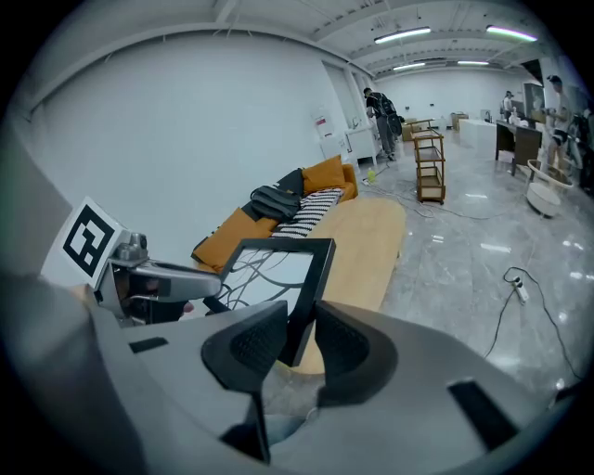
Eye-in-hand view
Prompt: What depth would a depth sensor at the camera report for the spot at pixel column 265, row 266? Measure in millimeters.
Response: 149 mm

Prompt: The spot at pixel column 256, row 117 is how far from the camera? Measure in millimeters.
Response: 1180 mm

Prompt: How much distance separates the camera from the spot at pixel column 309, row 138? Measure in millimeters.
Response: 1763 mm

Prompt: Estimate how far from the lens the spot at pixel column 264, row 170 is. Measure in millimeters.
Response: 1365 mm

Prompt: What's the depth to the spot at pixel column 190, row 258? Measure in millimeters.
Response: 971 mm

